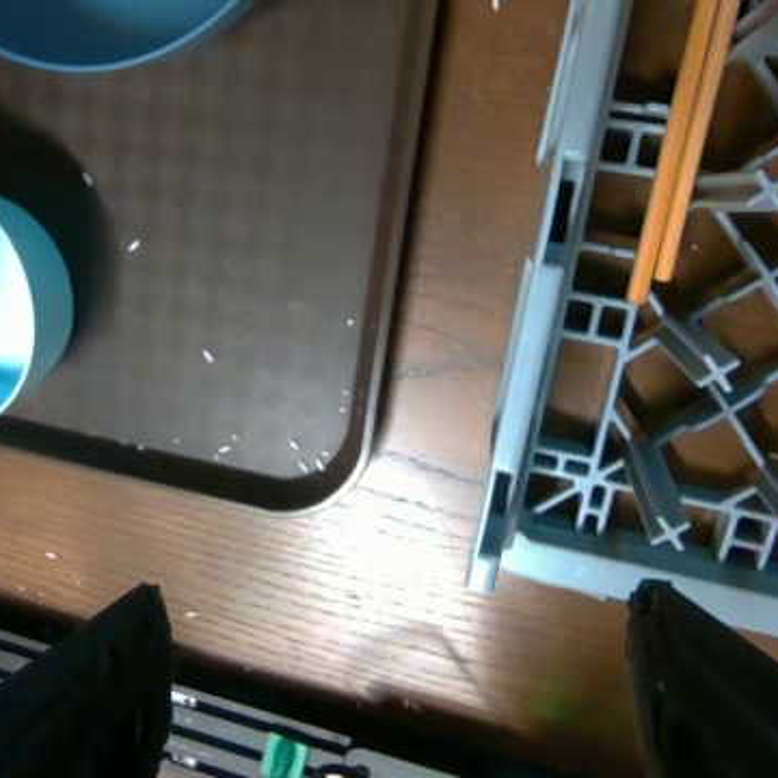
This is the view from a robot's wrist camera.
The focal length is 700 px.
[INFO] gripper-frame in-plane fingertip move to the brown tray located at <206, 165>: left by 8 cm and up by 3 cm
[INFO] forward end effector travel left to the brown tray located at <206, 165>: 26 cm
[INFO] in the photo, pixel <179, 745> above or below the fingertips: below
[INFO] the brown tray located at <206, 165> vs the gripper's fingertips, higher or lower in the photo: higher
